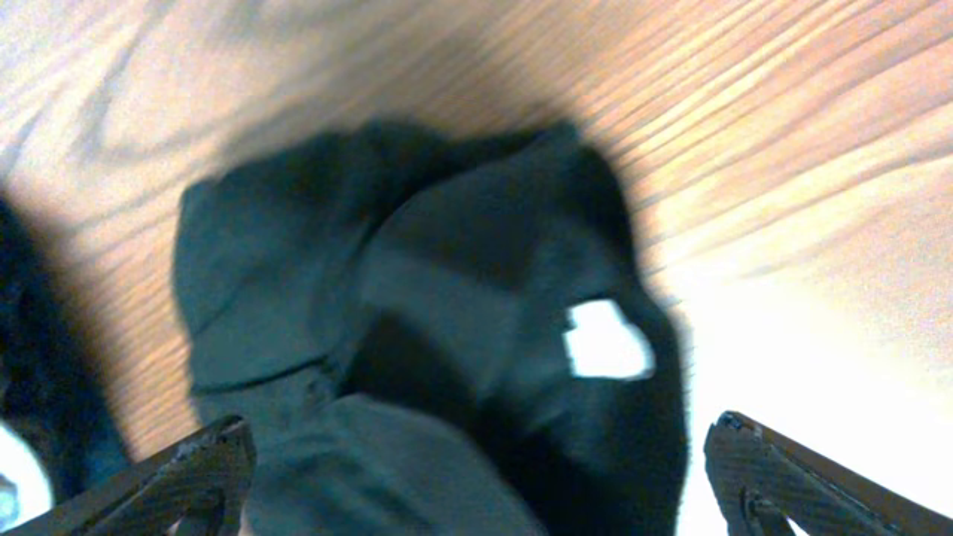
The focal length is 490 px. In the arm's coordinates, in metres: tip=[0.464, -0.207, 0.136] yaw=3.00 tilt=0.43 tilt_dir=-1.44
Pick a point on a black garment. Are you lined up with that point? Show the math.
Black garment: at (392, 253)
Going straight down, the gripper lands at: (512, 332)
Offset right in the picture ≈ -0.057 m
Offset up in the picture ≈ 0.035 m
Picture right, in the arm's axes = (cos(yaw), sin(yaw)) = (cos(3.00), sin(3.00)) = (-0.990, 0.141)
Picture up, in the arm's axes = (-sin(yaw), cos(yaw)) = (-0.141, -0.990)
Move = offset right × picture right + offset up × picture up = -0.057 × (-0.990, 0.141) + 0.035 × (-0.141, -0.990) = (0.051, -0.043) m
Target = tip + move = (0.464, -0.207) + (0.051, -0.043) = (0.515, -0.250) m
Distance to move = √(0.051² + (-0.043)²) = 0.067 m
Lined up (within 0.02 m)? 0.067 ≥ 0.02, so no
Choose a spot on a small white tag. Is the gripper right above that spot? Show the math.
Small white tag: at (606, 344)
Going straight down, the gripper lands at: (512, 332)
Offset right in the picture ≈ 0.043 m
Offset up in the picture ≈ -0.005 m
Picture right, in the arm's axes = (cos(yaw), sin(yaw)) = (cos(3.00), sin(3.00)) = (-0.990, 0.141)
Picture up, in the arm's axes = (-sin(yaw), cos(yaw)) = (-0.141, -0.990)
Move = offset right × picture right + offset up × picture up = 0.043 × (-0.990, 0.141) + (-0.005) × (-0.141, -0.990) = (-0.042, 0.011) m
Target = tip + move = (0.464, -0.207) + (-0.042, 0.011) = (0.422, -0.196) m
Distance to move = √((-0.042)² + 0.011²) = 0.043 m
Lined up (within 0.02 m)? 0.043 ≥ 0.02, so no
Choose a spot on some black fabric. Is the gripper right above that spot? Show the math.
Black fabric: at (51, 399)
Going straight down, the gripper lands at: (512, 332)
Offset right in the picture ≈ -0.237 m
Offset up in the picture ≈ -0.043 m
Picture right, in the arm's axes = (cos(yaw), sin(yaw)) = (cos(3.00), sin(3.00)) = (-0.990, 0.141)
Picture up, in the arm's axes = (-sin(yaw), cos(yaw)) = (-0.141, -0.990)
Move = offset right × picture right + offset up × picture up = -0.237 × (-0.990, 0.141) + (-0.043) × (-0.141, -0.990) = (0.241, 0.009) m
Target = tip + move = (0.464, -0.207) + (0.241, 0.009) = (0.705, -0.198) m
Distance to move = √(0.241² + 0.009²) = 0.241 m
Lined up (within 0.02 m)? 0.241 ≥ 0.02, so no
